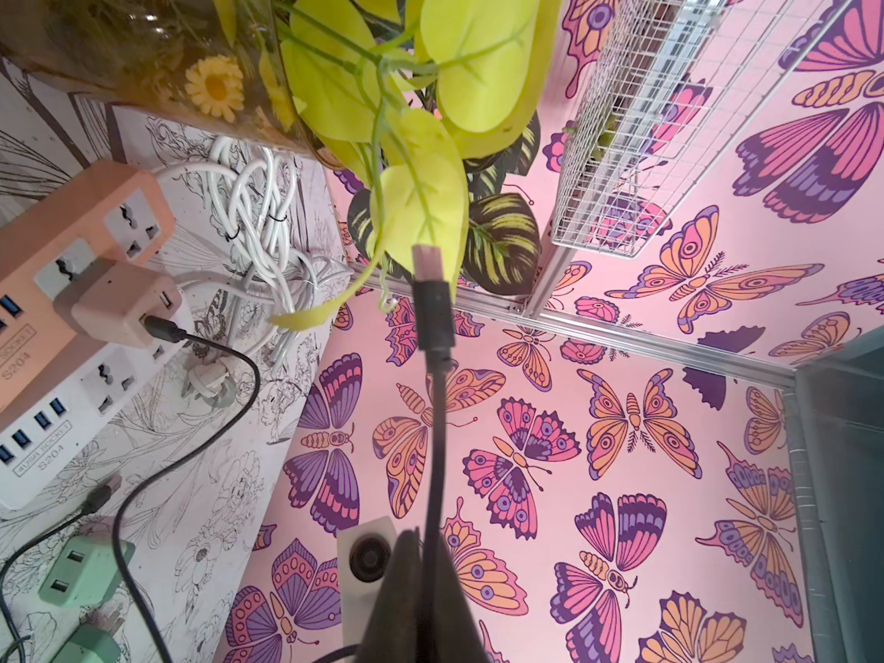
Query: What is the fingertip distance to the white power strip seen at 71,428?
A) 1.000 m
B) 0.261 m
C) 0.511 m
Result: B
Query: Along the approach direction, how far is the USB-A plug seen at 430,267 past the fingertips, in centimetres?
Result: 1.6 cm
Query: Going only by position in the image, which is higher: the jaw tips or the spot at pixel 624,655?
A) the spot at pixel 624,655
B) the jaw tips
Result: B
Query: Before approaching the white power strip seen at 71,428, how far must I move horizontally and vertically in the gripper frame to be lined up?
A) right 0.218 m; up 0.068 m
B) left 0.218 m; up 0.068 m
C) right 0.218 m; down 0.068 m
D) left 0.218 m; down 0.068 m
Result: D
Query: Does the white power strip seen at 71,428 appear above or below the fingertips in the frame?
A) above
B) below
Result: A
